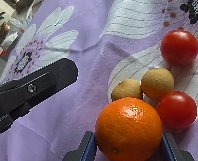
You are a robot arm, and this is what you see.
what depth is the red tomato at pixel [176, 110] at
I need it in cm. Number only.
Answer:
10.9
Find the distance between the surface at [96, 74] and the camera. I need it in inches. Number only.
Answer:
6.3
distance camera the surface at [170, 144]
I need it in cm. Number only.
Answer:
9.1
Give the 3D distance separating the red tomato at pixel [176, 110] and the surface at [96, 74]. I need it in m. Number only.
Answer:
0.076
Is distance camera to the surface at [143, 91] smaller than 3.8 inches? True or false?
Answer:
false
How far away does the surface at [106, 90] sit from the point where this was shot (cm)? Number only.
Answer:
15.6
